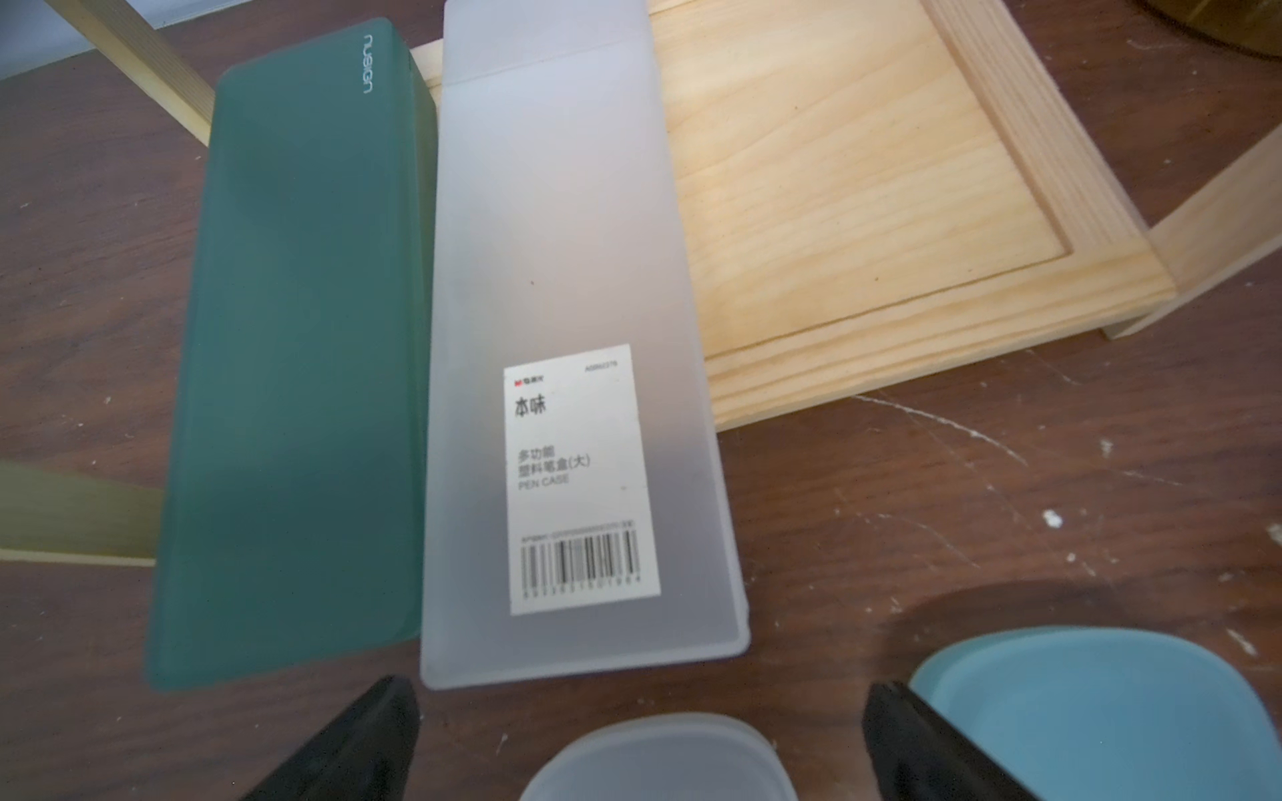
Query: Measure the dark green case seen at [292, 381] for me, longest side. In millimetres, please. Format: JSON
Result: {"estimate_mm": 195}
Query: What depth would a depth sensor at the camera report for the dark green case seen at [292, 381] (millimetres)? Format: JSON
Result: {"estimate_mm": 128}
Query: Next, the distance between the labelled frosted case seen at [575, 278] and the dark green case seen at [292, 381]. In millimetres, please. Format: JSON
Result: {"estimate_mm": 85}
